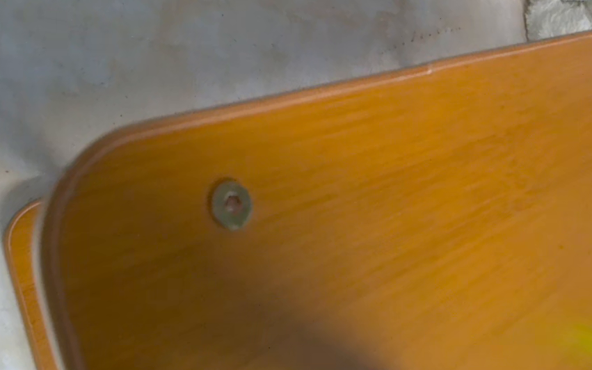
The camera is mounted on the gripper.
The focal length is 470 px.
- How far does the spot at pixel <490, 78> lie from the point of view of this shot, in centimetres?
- 12.7 centimetres.
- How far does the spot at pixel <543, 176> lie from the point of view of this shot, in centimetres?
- 13.7 centimetres.
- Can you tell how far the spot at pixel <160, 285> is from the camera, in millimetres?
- 71 millimetres.
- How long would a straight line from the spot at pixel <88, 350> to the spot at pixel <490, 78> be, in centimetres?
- 11.3 centimetres.
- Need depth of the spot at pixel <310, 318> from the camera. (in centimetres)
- 8.5 centimetres.
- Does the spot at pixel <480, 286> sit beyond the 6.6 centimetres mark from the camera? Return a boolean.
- True
